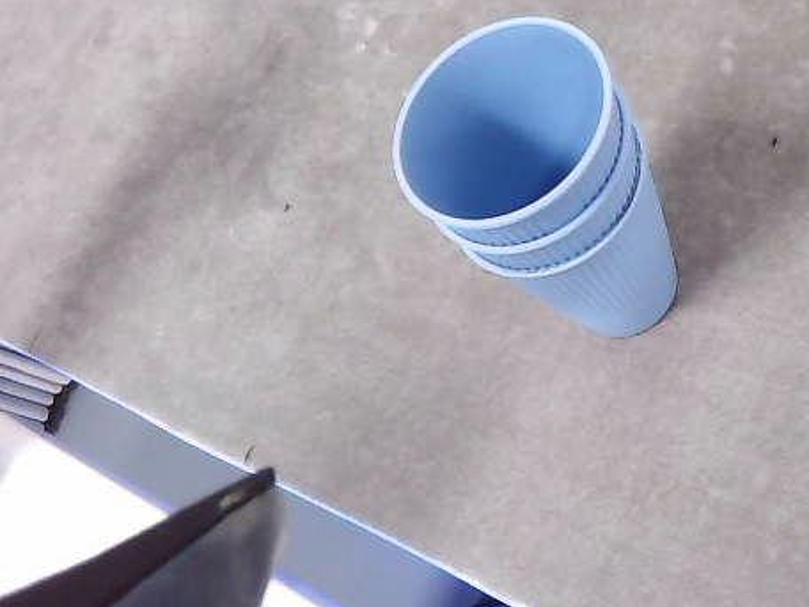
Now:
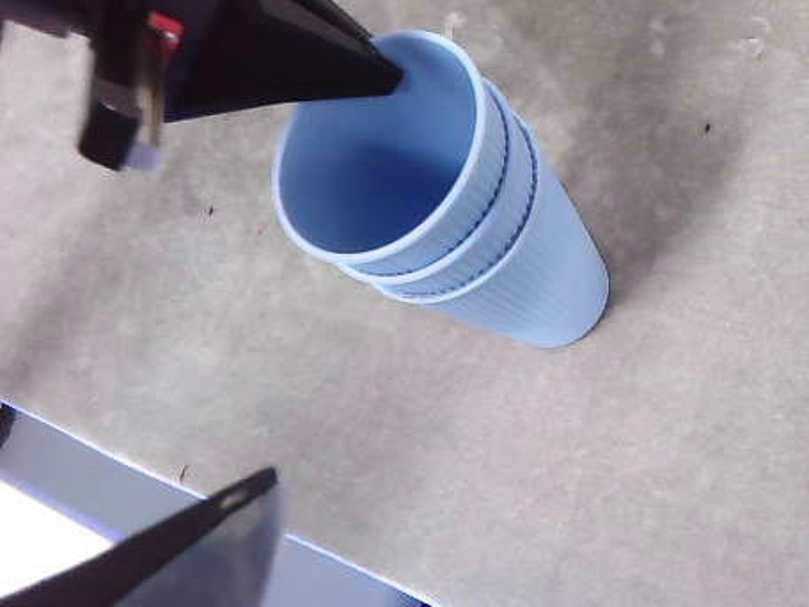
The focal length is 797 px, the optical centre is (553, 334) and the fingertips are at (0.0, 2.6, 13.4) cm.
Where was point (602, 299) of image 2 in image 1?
[668, 298]
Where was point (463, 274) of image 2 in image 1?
[561, 253]
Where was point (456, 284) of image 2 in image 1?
[552, 263]
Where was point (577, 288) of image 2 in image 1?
[651, 285]
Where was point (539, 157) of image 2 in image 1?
[642, 153]
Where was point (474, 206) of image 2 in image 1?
[587, 189]
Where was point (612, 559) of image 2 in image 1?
[666, 554]
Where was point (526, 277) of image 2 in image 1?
[613, 265]
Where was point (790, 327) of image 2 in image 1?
out of view
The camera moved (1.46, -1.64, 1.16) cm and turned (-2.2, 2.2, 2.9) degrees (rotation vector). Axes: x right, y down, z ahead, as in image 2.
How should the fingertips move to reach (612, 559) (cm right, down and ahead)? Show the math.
Match in image 1: (666, 554)
Lens distortion: small
With the camera's turn undone = (666, 554) rotated by (2.2, -2.2, -2.9) degrees = (644, 515)
Shift in y = 515 − 559 = -44 px
Pixels from centre = 515 − 334 = 181 px
Depth = (focal length × move down − pixels from centre × move ahead) / shift = (797 × (-1.64) − 181 × 1.16) / (-44) = (-1307.08 − 209.96) / (-44) = -1517.04 / (-44) = 34.5 cm
Right of the camera = (x − centre x) × depth / focal length = (612 − 553) × 34.5 / 797 = 2.6 cm
Down from the camera = (y − centre y) × depth / focal length = (559 − 334) × 34.5 / 797 = 9.7 cm
Offset = (right, down, depth) − fingertips = (2.6, 9.7, 34.5) − (0.0, 2.6, 13.4) = (2.6, 7.1, 21.1) cm
Would closing now pinch that exact spot? no
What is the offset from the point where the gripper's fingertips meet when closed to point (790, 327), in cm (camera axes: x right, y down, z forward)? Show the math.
Match in image 1: out of view, so can't triangulate
Depth ≈ 34.5 cm
Right of the camera = (x − centre x) × depth / focal length = (790 − 553) × 34.5 / 797 = 10.3 cm
Down from the camera = (y − centre y) × depth / focal length = (327 − 334) × 34.5 / 797 = -0.3 cm
Offset = (right, down, depth) − fingertips = (10.3, -0.3, 34.5) − (0.0, 2.6, 13.4) = (10.3, -2.9, 21.1) cm
Would closing now pinch that exact spot? no
